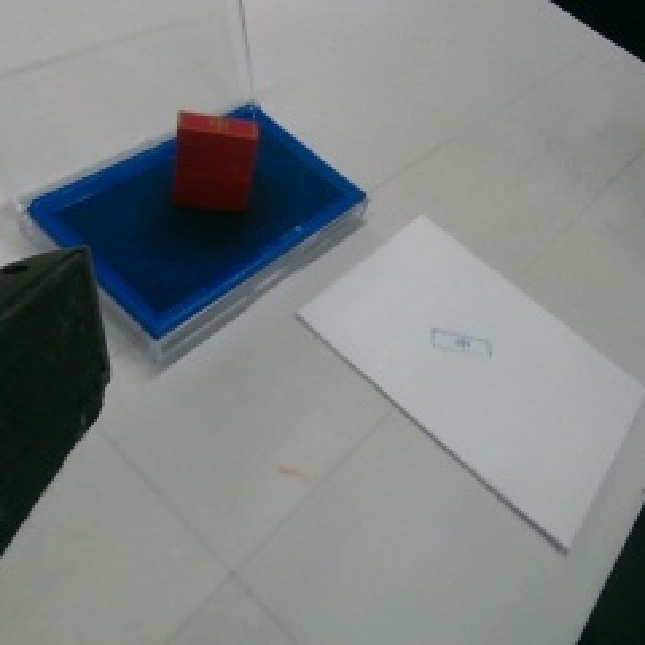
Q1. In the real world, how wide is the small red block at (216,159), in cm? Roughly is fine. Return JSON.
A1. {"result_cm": 3}

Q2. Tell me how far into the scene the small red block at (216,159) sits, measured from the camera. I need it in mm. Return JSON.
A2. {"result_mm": 243}

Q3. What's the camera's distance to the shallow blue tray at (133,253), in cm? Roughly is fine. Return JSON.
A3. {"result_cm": 24}

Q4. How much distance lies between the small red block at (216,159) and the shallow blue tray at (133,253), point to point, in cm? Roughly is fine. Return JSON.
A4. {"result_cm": 5}

